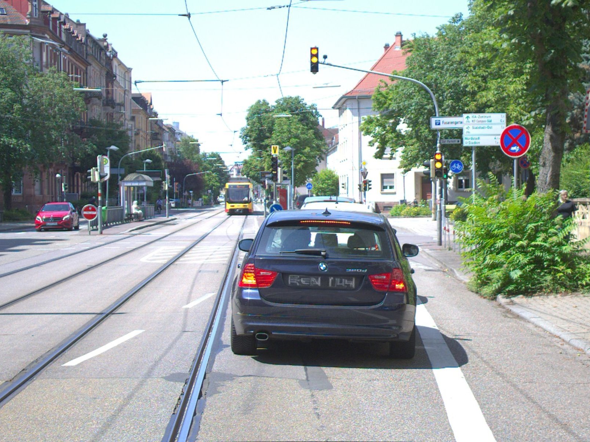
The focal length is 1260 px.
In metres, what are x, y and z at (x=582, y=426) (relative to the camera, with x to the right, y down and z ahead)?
(2.03, 1.44, 8.89)

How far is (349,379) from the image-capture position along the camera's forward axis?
10.9m

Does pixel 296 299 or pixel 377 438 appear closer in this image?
pixel 377 438

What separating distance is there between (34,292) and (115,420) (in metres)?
12.5

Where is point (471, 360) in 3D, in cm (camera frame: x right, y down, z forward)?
(176, 139, 1261)

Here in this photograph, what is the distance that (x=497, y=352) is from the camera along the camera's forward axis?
43.8 feet

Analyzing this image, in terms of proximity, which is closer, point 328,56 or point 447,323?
point 447,323

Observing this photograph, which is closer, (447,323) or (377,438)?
(377,438)

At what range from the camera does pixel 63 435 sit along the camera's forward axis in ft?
26.9

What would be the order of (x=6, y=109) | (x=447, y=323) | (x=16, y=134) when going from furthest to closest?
(x=16, y=134), (x=6, y=109), (x=447, y=323)

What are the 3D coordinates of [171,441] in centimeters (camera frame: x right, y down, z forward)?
(-79, 139, 805)

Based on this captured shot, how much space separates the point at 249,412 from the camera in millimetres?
9129

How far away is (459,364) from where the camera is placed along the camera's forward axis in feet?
39.9

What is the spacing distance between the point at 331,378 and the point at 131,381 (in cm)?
169

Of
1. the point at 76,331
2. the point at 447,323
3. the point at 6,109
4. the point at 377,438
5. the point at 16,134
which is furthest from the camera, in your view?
the point at 16,134

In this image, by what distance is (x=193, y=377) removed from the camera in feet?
35.4

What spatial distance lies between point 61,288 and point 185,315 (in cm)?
592

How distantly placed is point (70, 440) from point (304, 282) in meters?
3.72

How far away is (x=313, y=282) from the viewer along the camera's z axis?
1134cm

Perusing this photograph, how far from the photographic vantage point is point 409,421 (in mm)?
8864

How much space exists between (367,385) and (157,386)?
1.75m

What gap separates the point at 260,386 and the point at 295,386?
0.30 metres

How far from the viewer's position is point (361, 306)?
11.3 meters
